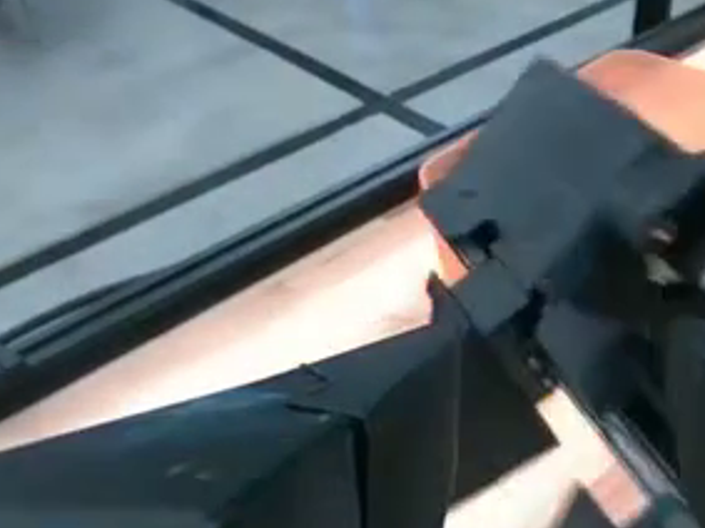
Input: Which of pixel 66,85 and pixel 98,237 is at the front, depth-wise?
Output: Pixel 98,237
Input: Which of pixel 125,48 and pixel 472,90 is at the front, depth-wise?
Output: Pixel 472,90
Input: Which of pixel 250,145 and pixel 250,70 is at the front, depth-wise?
Output: Pixel 250,145
Input: how far between pixel 66,85 and pixel 125,48
Measure in m.
Output: 0.31 metres
